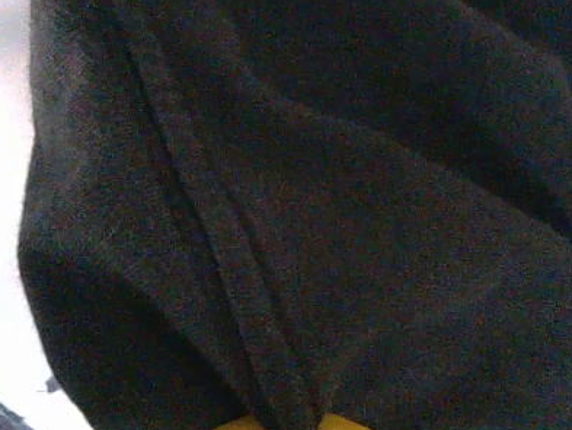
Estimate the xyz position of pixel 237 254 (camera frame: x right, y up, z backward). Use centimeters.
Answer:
(-0.7, -0.6, -8.8)

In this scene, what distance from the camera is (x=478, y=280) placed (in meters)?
0.14

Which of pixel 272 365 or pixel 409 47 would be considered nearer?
pixel 272 365

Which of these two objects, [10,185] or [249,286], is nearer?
[249,286]

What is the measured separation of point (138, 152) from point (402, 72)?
0.07m

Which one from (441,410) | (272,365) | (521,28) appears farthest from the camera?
(521,28)

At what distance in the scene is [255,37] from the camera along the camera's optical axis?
5.09 inches

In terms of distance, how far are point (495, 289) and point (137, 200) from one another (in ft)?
0.30

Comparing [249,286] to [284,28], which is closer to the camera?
[249,286]

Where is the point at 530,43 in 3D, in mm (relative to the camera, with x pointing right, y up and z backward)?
(69, 48, -162)

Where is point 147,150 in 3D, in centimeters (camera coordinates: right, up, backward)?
(-2.2, 1.0, -9.2)

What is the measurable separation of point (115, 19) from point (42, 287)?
48 mm

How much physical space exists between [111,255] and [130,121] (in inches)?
0.86

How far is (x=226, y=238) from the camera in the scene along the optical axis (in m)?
0.09

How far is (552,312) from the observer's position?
0.15 m

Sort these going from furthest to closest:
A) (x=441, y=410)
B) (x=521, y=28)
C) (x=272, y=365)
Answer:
(x=521, y=28)
(x=441, y=410)
(x=272, y=365)

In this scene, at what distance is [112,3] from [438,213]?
0.08m

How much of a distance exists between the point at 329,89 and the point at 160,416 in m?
0.08

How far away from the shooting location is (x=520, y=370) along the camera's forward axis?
5.75 inches

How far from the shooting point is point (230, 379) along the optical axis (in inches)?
3.48

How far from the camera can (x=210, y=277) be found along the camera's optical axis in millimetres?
88

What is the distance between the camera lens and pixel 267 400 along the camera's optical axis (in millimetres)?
85

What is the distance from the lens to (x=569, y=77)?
6.61 inches
